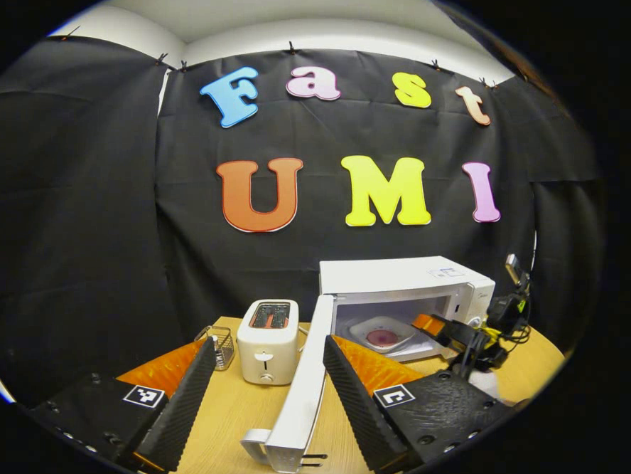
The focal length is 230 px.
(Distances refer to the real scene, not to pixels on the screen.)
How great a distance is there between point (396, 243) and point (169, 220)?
2.701 feet

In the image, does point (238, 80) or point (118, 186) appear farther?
point (238, 80)

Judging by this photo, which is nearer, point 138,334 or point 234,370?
point 234,370

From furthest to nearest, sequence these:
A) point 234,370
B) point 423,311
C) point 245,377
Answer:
point 423,311, point 234,370, point 245,377

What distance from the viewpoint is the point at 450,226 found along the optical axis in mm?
783

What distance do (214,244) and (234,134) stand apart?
0.462 m

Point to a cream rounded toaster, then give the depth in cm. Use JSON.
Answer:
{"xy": [268, 334], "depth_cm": 37.6}

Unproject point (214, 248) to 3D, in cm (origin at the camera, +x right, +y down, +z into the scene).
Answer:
(-34.0, 4.2, 71.2)

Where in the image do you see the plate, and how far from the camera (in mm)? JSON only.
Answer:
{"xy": [383, 334], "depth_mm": 522}

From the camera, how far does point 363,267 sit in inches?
21.95

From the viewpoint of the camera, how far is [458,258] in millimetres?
785

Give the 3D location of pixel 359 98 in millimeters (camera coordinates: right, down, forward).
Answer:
(208, -630, 754)

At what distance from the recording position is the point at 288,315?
0.452m

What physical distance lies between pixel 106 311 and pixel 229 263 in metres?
0.474

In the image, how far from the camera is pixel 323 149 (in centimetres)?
75.5

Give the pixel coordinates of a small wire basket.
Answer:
(222, 343)

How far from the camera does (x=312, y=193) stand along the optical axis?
75.1 cm

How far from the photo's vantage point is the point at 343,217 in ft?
2.502

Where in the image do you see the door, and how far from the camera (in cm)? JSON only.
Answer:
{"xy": [300, 393], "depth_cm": 15.4}

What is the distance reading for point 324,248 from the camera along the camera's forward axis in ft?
2.478

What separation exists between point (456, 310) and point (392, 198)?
19.46 inches
